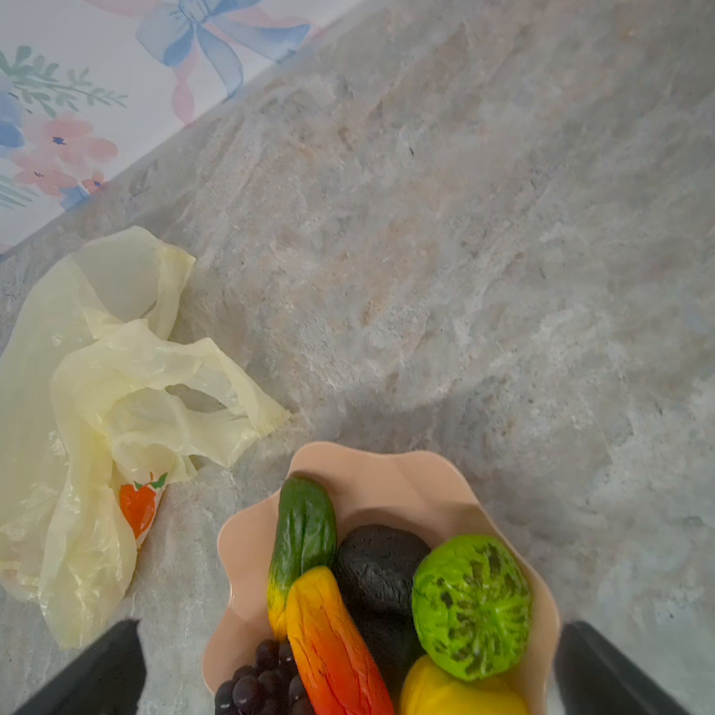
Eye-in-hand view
Exercise: find the lateral displacement from the fingertips to the black avocado seen at x=377, y=563. I'd say 1.2 centimetres to the right.
tcp to the black avocado seen at x=377, y=563 along the approach axis, how far Roughly 16.4 centimetres.
